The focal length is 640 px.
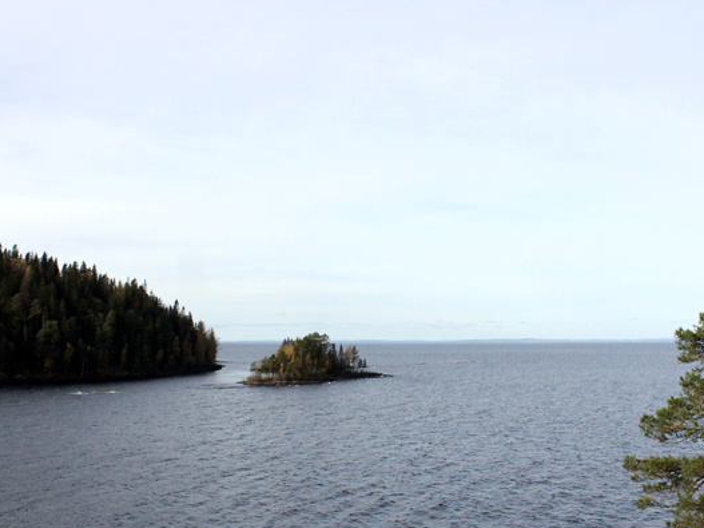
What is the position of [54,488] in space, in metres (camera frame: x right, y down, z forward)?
(-28.26, 21.44, 61.92)

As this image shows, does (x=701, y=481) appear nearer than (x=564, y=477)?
Yes

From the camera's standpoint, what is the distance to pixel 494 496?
5715cm

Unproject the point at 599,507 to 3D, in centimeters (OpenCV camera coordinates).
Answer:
(2090, 2056, 5265)

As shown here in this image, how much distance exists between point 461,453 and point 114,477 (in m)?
39.7

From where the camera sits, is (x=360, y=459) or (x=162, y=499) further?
(x=360, y=459)

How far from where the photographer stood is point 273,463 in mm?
75279

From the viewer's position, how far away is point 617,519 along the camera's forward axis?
49394mm

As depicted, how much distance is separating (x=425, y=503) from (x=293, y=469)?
20.5 meters

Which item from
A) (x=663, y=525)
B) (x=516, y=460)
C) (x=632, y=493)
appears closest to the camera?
(x=663, y=525)

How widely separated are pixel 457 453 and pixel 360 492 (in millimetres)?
21955

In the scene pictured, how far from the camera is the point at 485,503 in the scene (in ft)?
180

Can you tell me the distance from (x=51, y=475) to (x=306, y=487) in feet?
89.5

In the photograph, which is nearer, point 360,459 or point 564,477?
point 564,477

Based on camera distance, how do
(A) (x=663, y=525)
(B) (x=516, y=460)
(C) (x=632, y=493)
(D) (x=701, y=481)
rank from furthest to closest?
(B) (x=516, y=460) → (C) (x=632, y=493) → (A) (x=663, y=525) → (D) (x=701, y=481)

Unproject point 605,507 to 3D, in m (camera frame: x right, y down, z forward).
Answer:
(21.46, 20.56, 52.63)

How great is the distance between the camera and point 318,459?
7734 centimetres

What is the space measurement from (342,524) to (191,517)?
40.8 feet

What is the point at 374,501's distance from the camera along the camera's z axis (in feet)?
186

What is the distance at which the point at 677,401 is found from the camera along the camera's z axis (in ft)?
88.7

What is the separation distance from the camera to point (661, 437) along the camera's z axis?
2773 centimetres

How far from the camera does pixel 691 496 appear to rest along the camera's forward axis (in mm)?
25923

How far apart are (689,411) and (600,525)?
84.2 feet
